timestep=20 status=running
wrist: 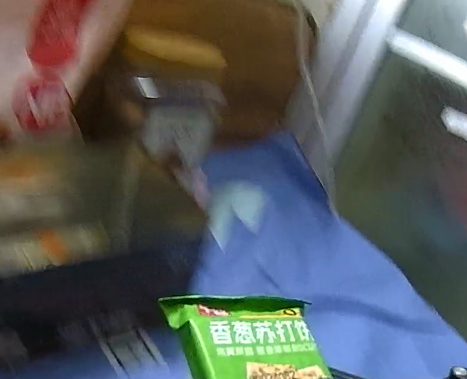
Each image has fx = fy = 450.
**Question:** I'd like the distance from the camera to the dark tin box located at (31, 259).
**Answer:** Maybe 0.220m.

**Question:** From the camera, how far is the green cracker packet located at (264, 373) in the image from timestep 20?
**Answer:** Approximately 0.153m.

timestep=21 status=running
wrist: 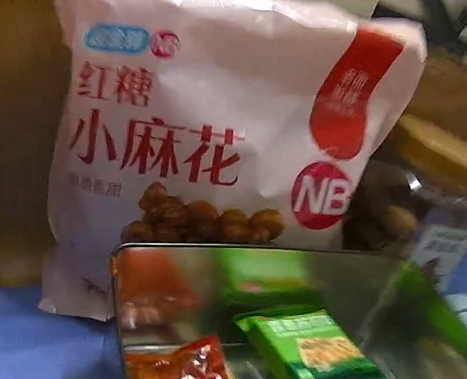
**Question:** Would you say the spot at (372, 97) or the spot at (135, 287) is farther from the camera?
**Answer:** It's the spot at (372, 97).

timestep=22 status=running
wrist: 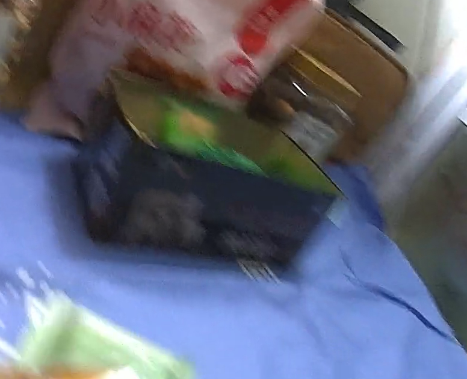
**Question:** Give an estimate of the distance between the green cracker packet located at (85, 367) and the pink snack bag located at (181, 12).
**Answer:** I get 0.315m.

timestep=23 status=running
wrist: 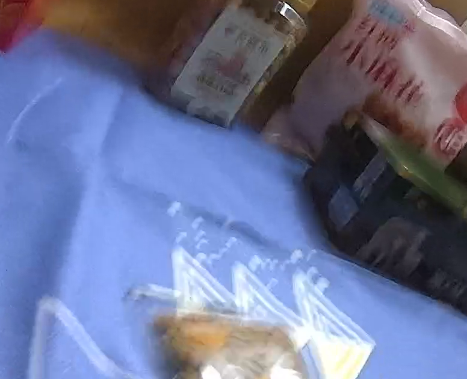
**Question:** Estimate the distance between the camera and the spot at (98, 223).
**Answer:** It's 0.207m away.

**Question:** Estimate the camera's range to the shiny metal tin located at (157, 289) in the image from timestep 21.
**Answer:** I'd say 0.248m.

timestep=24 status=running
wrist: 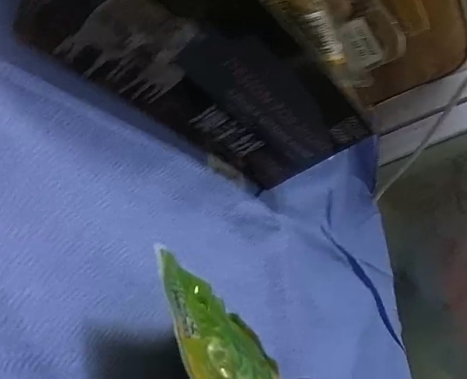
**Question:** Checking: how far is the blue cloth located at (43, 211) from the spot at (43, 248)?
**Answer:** Around 0.013m, point to point.

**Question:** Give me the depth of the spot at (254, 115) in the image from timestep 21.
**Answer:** 0.257m, roughly.

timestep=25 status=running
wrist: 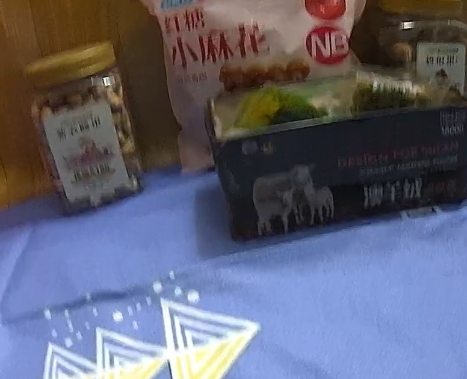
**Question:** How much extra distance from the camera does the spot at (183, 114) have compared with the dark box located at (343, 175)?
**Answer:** About 0.146m further away.

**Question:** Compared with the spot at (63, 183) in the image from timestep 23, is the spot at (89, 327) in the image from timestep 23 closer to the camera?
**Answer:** yep

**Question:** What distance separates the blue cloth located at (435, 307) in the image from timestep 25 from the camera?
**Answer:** Its depth is about 0.243m.

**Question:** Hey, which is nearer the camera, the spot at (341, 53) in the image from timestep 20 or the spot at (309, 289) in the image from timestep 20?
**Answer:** The spot at (309, 289) in the image from timestep 20 is nearer.

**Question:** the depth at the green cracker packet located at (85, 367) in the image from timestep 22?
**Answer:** The green cracker packet located at (85, 367) in the image from timestep 22 sits about 0.180m away.

